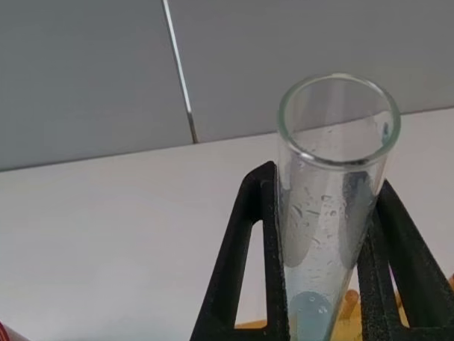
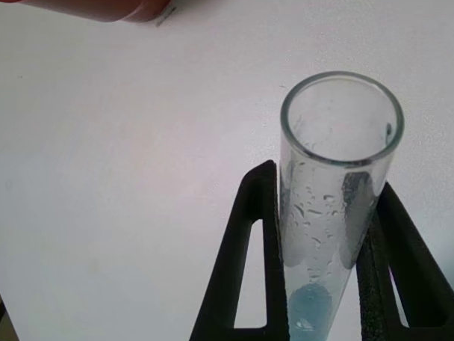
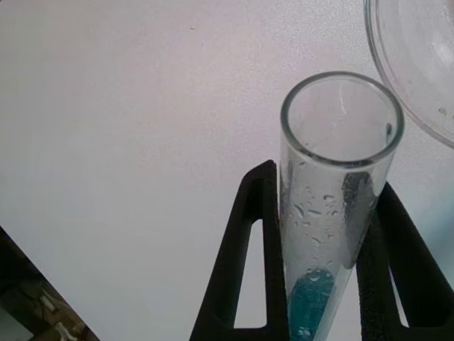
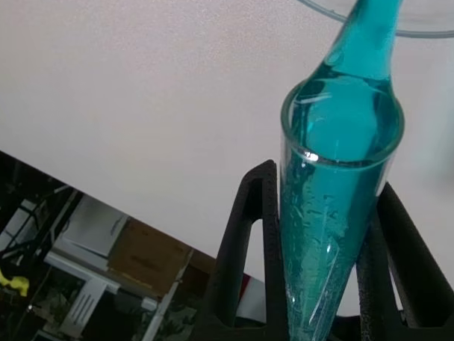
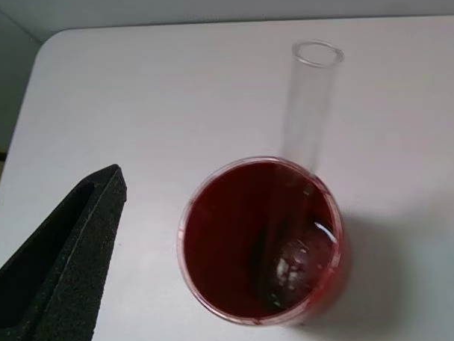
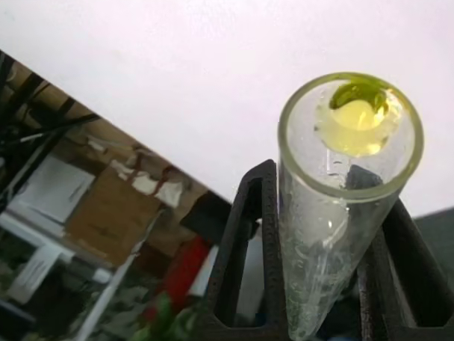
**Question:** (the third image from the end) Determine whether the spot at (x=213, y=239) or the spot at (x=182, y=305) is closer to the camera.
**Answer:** The nearer one is the spot at (x=213, y=239).

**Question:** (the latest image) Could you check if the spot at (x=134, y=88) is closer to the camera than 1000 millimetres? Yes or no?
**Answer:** yes

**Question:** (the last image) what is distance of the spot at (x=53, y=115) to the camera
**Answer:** Roughly 2480 millimetres from the viewpoint.

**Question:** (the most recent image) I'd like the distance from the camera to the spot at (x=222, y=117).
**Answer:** That's 397 millimetres.

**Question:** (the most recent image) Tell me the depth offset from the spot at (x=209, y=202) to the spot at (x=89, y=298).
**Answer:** Looks like 528 millimetres.

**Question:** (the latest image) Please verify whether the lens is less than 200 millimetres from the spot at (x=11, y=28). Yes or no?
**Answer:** no

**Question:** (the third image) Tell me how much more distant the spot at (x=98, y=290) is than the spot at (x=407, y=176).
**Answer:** 204 millimetres farther.

